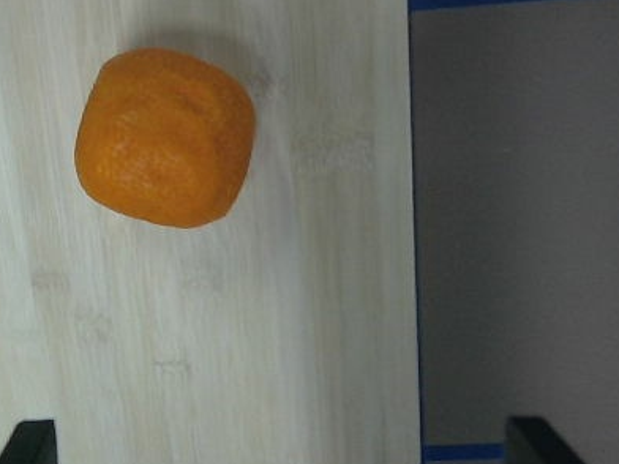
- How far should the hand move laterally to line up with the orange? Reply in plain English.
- The lateral move that lines the hand up with the orange is 33 mm left.
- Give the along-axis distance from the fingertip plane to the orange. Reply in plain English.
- Along the tool axis, the orange sits beyond the tool tip by 125 mm.
